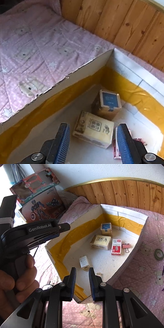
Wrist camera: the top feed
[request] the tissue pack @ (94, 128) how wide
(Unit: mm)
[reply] ~75 mm.
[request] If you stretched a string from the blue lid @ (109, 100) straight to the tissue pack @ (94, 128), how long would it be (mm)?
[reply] ~68 mm.
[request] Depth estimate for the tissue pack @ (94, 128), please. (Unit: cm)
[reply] ~28.2 cm.
